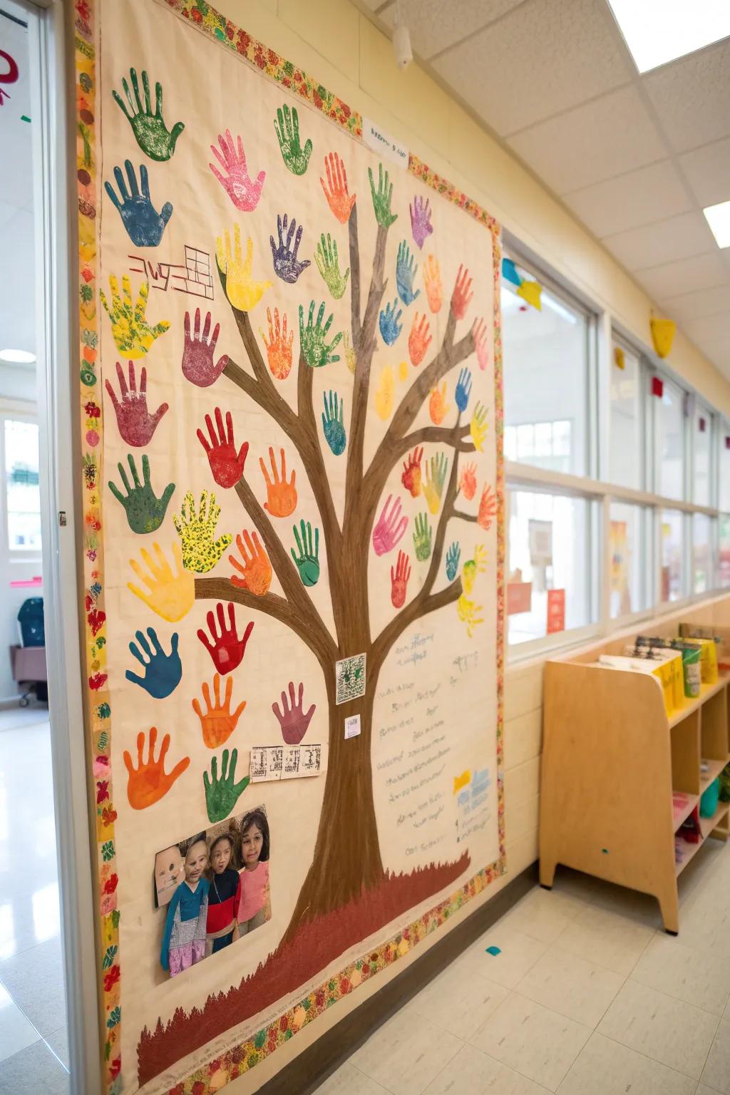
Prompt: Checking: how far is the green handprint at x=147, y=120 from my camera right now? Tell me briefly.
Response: About 1.19 m from the camera.

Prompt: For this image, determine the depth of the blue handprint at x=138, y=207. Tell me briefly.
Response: Somewhere near 1.18 m.

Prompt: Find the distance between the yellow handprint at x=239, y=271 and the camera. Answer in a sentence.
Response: I'd say 1.33 m.

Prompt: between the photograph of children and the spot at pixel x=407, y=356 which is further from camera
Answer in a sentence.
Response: I think the spot at pixel x=407, y=356.

